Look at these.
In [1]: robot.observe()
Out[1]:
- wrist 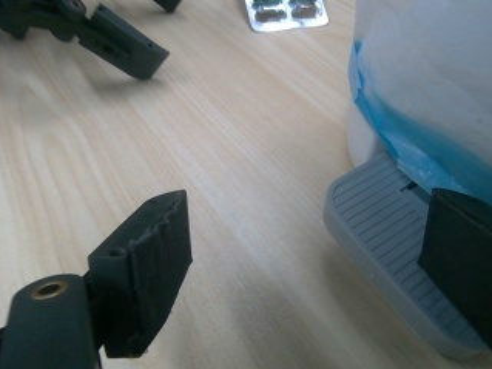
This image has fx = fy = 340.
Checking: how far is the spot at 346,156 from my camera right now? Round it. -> The spot at 346,156 sits about 17 cm away.
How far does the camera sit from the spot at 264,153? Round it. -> 17 cm or so.
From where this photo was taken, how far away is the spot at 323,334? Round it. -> Looks like 12 cm.
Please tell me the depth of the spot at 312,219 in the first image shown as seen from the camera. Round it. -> It's roughly 15 cm from the lens.
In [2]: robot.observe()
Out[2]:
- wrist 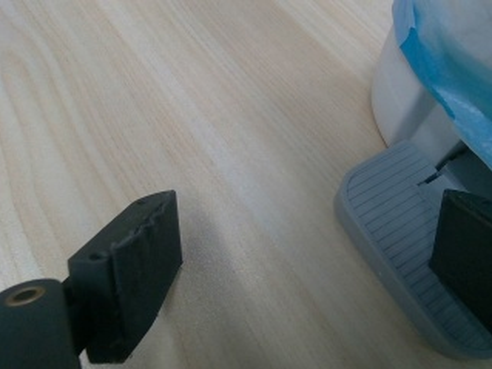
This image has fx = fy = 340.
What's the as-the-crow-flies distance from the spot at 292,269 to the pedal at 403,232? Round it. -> That's roughly 4 cm.
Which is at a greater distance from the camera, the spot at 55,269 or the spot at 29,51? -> The spot at 29,51 is deeper.
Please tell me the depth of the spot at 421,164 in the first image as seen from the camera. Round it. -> Estimated at 10 cm.
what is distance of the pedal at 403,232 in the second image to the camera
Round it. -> 9 cm.
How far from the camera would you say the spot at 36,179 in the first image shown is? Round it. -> Around 17 cm.
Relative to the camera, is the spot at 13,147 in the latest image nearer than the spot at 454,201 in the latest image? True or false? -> False.
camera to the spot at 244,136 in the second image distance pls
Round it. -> Depth: 13 cm.
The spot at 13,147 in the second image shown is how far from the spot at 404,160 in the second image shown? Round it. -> My estimate is 13 cm.
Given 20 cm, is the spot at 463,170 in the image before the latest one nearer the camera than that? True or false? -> True.
